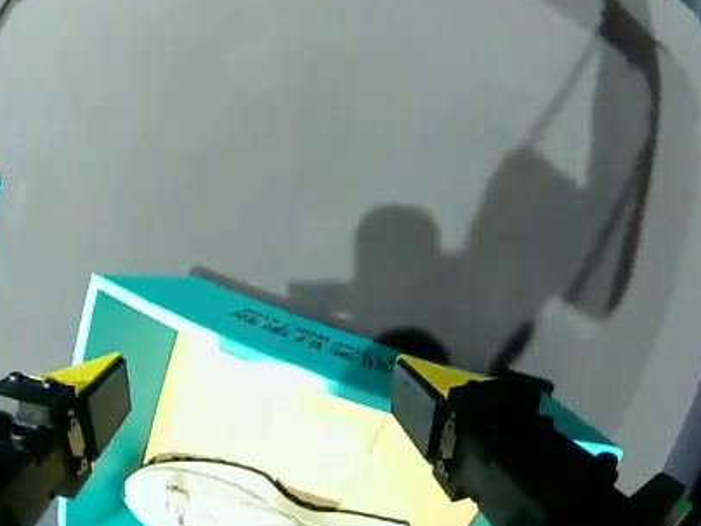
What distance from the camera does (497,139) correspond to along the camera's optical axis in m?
0.319

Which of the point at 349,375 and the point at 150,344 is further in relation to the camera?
the point at 150,344

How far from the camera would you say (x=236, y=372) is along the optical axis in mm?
322

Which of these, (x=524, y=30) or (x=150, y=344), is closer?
(x=150, y=344)

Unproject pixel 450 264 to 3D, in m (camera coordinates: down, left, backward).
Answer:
(0.003, -0.089, -0.318)

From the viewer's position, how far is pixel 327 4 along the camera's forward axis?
33.4cm

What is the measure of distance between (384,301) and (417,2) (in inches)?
12.56

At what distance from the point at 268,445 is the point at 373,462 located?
10.2cm

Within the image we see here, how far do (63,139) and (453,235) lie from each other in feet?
1.584

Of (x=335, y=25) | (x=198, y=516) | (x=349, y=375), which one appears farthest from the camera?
(x=335, y=25)

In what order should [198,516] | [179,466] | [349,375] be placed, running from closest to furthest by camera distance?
[349,375] < [198,516] < [179,466]

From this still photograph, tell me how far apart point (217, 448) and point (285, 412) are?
0.087m

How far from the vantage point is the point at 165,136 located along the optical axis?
340mm

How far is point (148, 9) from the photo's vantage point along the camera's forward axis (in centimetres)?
35.2

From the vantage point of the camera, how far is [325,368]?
0.198 metres

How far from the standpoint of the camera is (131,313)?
0.239 meters

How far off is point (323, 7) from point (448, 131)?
0.196m

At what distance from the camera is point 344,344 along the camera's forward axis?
0.274 meters

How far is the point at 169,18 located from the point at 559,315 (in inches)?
21.95

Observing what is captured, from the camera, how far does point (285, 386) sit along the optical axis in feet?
1.046

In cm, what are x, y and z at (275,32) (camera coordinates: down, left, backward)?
(-25.1, 7.3, -33.7)

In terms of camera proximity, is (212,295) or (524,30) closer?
(212,295)

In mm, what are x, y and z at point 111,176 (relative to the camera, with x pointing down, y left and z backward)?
(-96, 267, -343)
